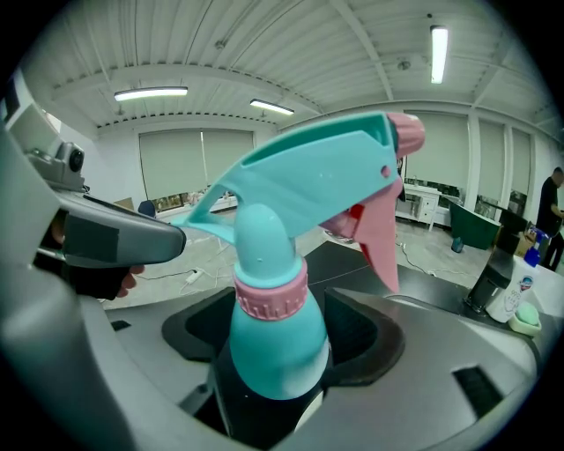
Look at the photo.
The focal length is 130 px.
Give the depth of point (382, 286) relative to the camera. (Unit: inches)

8.3 inches

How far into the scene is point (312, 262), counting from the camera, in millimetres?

303 millimetres

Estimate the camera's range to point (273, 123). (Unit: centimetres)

413.1 centimetres

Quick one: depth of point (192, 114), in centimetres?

254.9 centimetres

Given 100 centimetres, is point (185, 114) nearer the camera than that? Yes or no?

no

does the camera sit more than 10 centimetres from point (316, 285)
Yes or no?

yes

